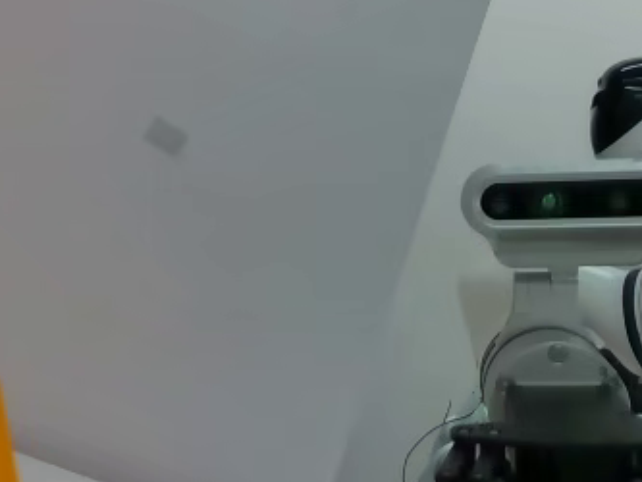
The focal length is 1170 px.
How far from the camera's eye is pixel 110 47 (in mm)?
902

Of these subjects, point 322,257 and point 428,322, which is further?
point 428,322

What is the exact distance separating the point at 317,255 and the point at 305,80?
13.3cm

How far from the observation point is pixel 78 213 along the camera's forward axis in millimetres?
907

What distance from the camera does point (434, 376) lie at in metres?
2.53

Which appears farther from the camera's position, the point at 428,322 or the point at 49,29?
the point at 428,322

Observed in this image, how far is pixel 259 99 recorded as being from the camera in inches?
35.12

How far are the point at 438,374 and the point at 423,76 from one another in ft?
5.61

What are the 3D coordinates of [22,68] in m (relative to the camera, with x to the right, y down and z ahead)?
(-0.231, -0.133, 0.910)

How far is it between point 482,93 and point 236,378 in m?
1.72

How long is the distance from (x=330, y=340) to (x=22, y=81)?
31.1 centimetres

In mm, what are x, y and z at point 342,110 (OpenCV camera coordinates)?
(16, -98, 886)

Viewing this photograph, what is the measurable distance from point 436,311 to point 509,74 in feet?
1.73

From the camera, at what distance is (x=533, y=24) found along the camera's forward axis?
250.7 cm

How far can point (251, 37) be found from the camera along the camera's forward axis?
0.89m

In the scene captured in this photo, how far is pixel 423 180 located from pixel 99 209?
9.83 inches

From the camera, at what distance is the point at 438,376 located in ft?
8.30

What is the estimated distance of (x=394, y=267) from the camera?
34.81 inches

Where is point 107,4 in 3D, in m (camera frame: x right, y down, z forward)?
(-0.163, -0.181, 0.902)

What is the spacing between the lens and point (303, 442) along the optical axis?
892 millimetres
